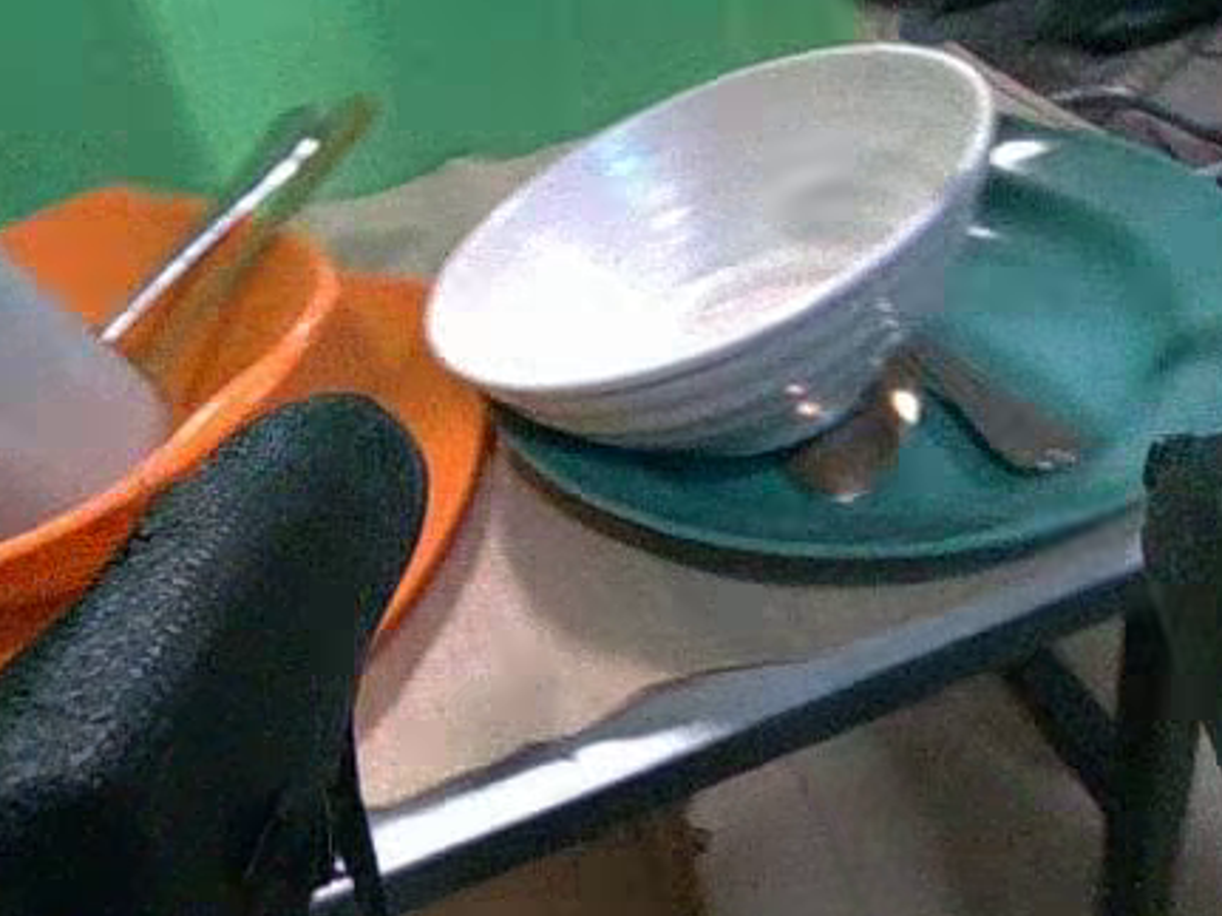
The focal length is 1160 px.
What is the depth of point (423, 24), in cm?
47.4
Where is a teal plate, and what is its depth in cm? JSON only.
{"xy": [1115, 287], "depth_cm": 34.3}
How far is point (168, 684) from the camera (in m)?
0.061
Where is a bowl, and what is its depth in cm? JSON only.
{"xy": [707, 279], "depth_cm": 36.2}
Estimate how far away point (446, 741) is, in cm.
27.4
